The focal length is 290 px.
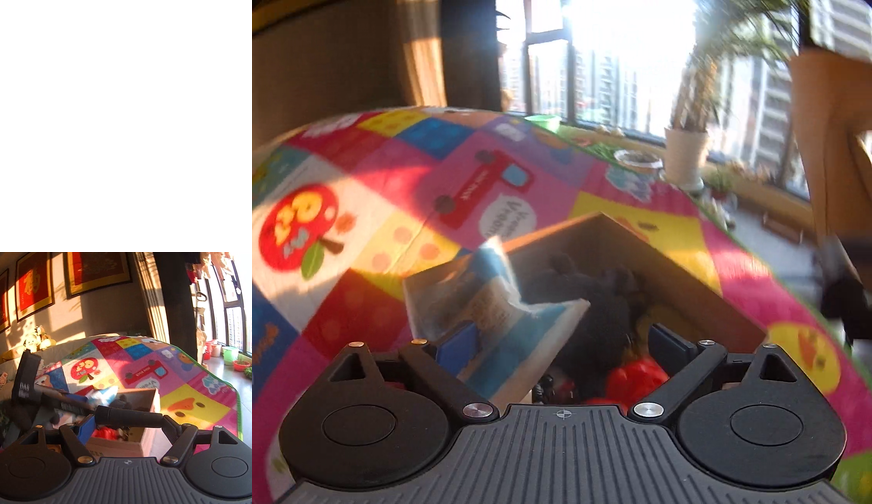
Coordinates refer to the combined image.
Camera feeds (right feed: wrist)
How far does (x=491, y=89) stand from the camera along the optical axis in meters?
0.955

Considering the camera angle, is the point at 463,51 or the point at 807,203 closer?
the point at 463,51

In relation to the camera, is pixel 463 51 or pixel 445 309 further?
pixel 463 51

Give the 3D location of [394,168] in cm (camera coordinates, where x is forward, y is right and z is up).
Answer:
(33.6, -23.0, 12.0)

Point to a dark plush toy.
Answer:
(593,310)

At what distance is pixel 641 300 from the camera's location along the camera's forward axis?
0.225m

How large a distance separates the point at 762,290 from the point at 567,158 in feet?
1.227

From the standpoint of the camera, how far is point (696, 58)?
130.7cm

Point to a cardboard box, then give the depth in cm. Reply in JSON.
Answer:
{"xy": [670, 268], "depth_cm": 22.1}

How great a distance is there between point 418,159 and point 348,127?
0.577 ft

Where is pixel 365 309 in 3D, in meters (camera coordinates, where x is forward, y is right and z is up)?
(0.241, -0.200, -0.054)

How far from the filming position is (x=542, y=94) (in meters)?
2.855

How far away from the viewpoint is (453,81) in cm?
82.5

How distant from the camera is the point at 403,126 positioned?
15.15 inches

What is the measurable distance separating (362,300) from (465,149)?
26.6 centimetres

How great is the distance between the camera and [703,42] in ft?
3.969

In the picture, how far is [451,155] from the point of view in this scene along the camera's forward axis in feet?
1.260

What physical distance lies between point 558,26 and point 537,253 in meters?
2.938

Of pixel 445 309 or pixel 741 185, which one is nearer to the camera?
pixel 445 309

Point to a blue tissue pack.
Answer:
(504, 325)
